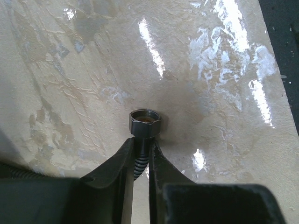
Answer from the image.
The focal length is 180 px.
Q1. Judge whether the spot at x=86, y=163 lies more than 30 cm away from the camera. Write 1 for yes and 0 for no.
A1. 0

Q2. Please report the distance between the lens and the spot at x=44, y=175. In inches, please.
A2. 7.7 in

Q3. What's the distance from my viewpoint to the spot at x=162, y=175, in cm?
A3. 7.9 cm

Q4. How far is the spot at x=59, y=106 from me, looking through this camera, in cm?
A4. 16.3 cm

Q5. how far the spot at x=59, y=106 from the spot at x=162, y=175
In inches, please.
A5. 5.0 in

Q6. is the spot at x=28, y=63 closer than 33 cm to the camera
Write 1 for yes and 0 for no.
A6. 1

